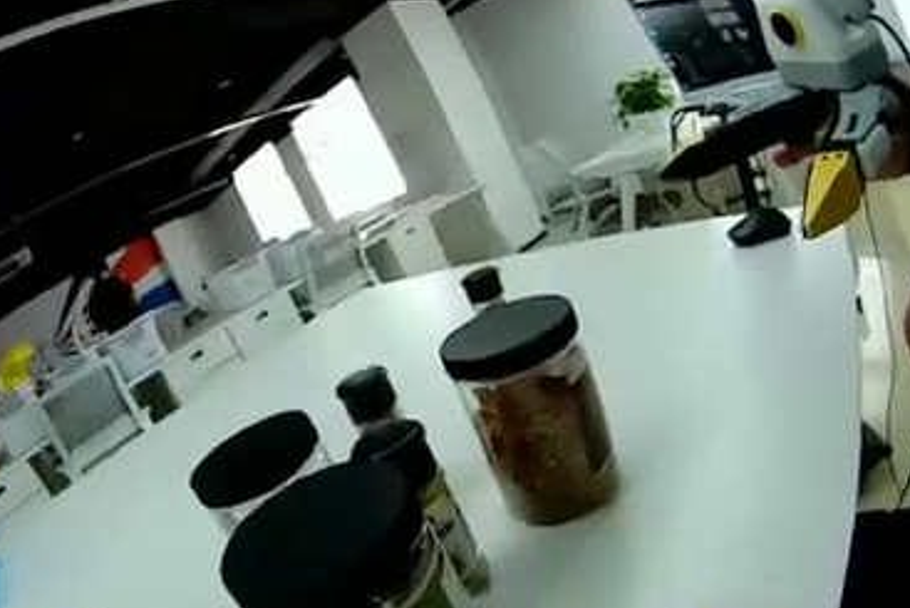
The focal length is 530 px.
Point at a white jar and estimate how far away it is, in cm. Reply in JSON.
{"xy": [256, 465], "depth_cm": 29.0}
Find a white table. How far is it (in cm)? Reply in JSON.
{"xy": [715, 423], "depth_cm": 31.4}
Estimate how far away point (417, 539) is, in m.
0.18
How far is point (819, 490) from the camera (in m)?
0.21
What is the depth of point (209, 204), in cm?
628.4
